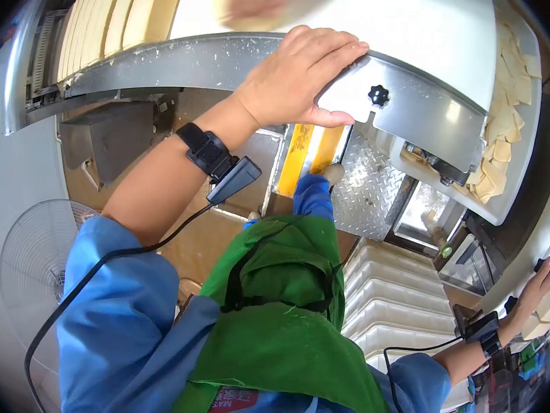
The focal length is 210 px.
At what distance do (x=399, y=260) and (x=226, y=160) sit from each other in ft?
4.069

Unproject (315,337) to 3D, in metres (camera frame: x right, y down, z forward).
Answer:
(0.044, 0.140, 0.192)

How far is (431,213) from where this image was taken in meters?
1.063

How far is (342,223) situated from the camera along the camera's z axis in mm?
1198

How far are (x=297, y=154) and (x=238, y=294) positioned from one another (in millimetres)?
853

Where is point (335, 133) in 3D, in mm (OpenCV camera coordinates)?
(301, -367, 986)

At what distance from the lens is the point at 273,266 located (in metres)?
0.449

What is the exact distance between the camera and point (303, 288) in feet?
1.250

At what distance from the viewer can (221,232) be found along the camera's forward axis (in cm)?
179.2

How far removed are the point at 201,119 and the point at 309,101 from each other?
0.114 meters

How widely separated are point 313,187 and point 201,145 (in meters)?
0.780

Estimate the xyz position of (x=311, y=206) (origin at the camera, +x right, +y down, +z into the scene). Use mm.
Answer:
(145, -1, 826)

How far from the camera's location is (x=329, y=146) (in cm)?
102.7

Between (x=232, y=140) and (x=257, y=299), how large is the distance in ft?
0.863

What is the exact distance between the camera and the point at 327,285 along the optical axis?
17.10 inches

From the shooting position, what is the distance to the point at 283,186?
118.0 cm

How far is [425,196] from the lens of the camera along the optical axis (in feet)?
3.401
